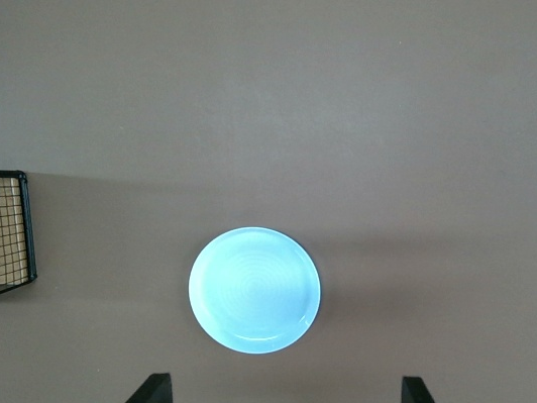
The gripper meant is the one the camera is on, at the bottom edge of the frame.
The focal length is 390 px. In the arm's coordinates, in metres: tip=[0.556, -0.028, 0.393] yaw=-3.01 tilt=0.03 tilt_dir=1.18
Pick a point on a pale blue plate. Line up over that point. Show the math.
Pale blue plate: at (254, 285)
Going straight down, the gripper lands at: (310, 245)
Gap right in the picture ≈ -0.082 m
Gap up in the picture ≈ -0.058 m
Picture right, in the arm's axes = (cos(yaw), sin(yaw)) = (cos(-3.01), sin(-3.01)) = (-0.991, -0.131)
Picture up, in the arm's axes = (-sin(yaw), cos(yaw)) = (0.131, -0.991)
Move = gap right · picture right + gap up · picture up = -0.082 · (-0.991, -0.131) + (-0.058) · (0.131, -0.991) = (0.074, 0.068) m
Goal = tip + move = (0.556, -0.028) + (0.074, 0.068) = (0.630, 0.040) m
Distance to move = √(0.074² + 0.068²) = 0.100 m
Lined up before the move (within 0.02 m)? 0.100 ≥ 0.02, so no
